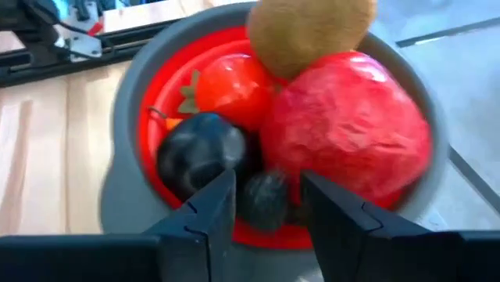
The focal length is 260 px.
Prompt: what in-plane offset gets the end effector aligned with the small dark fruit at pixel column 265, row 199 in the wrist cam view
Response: left 0.3 centimeters, down 0.7 centimeters

